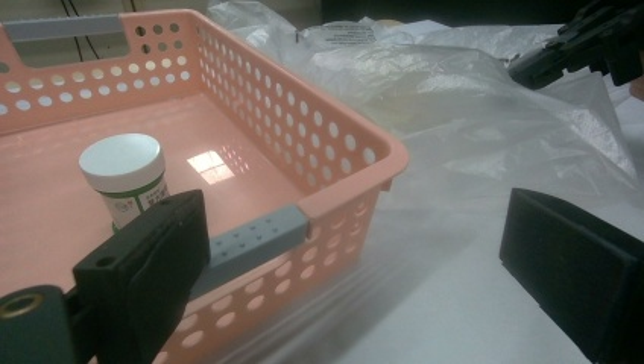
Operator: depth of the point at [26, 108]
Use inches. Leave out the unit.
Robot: 11
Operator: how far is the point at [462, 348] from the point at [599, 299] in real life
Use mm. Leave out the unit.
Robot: 127
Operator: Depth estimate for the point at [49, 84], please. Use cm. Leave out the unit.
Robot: 28
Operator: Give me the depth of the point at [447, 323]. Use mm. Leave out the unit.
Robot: 180
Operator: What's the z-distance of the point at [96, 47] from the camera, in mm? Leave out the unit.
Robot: 1253
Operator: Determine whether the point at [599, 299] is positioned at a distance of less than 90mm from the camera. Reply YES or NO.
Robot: YES
